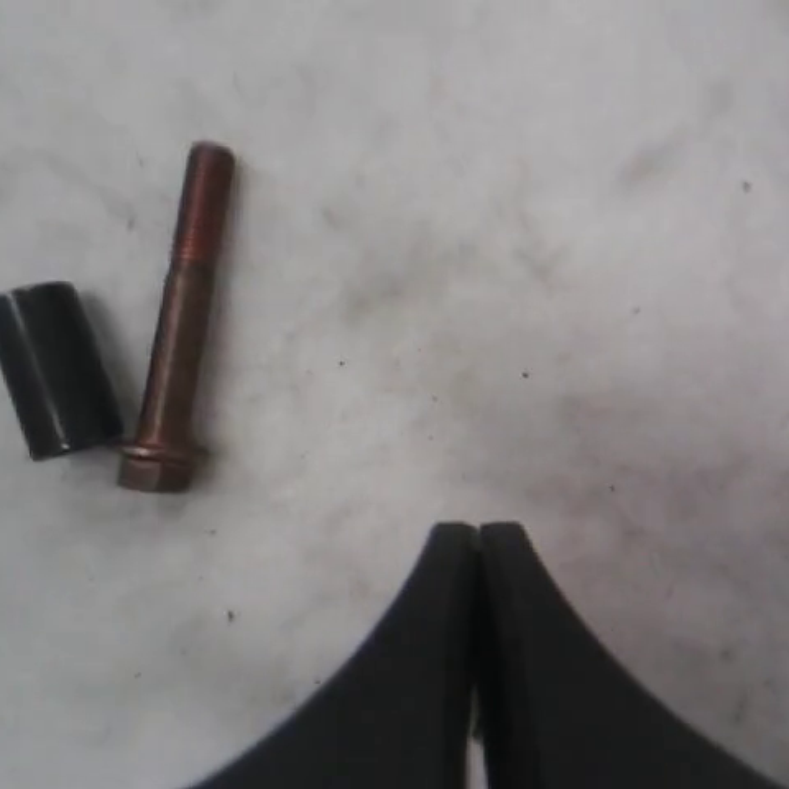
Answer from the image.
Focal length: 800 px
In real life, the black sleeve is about 3.5 centimetres long.
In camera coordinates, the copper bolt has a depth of 17.1 centimetres.
